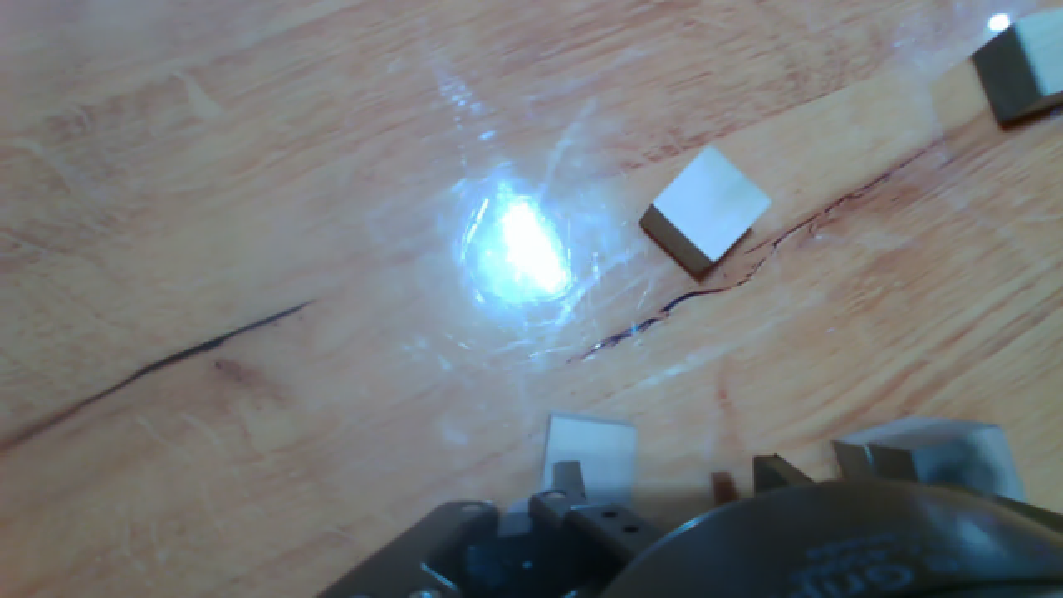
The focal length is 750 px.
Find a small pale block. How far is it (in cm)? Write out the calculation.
Location: (706, 208)
Edge pixels: (668, 250), (741, 173)
Size in pixels = sqrt((741 - 668)^2 + (250 - 173)^2) = 106 px
True size: about 3.8 cm
Depth = focal length * true size / size in pixels = 750 * 3.8 / 106 = 26.9 cm
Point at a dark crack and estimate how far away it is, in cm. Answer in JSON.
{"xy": [57, 417], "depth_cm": 27.8}
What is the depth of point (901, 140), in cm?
29.1
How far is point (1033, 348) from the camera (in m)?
0.28
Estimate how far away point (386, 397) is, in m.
0.28
